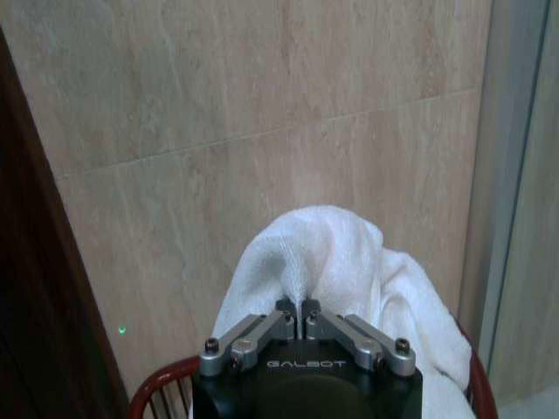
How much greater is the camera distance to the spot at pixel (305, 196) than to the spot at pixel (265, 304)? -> 4.9 inches
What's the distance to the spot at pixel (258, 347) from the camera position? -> 5.3 inches
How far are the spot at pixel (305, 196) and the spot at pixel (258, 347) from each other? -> 7.7 inches
